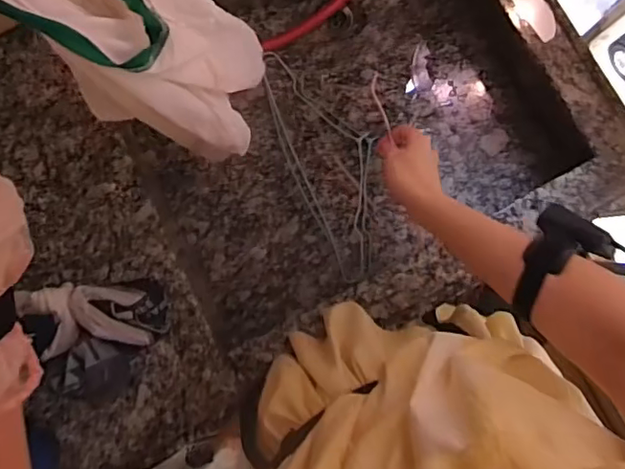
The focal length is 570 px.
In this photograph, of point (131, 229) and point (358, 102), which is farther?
point (358, 102)

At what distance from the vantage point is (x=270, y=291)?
0.900 metres

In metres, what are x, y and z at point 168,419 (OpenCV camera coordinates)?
(-0.171, 0.217, 0.740)

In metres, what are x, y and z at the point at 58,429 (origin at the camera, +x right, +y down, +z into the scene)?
(-0.301, 0.226, 0.744)

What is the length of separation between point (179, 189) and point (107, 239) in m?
0.187

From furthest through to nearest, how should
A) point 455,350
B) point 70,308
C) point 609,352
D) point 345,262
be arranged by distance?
point 345,262, point 70,308, point 455,350, point 609,352

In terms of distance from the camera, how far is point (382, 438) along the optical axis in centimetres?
40.6

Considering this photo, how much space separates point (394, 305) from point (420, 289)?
3.8cm

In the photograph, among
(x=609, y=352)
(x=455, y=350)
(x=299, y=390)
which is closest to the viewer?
(x=609, y=352)

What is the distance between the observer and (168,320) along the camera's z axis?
0.741 meters

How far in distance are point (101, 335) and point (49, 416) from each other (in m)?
0.138

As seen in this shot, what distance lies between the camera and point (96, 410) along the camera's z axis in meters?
0.746

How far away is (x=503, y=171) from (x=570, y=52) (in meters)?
0.221

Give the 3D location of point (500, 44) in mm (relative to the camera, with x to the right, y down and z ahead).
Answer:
(304, -308, 878)

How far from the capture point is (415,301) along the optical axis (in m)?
0.733

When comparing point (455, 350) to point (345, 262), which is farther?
point (345, 262)

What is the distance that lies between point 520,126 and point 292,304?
1.517 ft

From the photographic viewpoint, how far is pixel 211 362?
73.9cm

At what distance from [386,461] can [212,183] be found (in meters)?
0.612

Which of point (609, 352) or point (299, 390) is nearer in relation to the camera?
point (609, 352)

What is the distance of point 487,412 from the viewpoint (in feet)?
1.202

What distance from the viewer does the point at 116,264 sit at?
75.2cm

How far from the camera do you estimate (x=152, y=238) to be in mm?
752
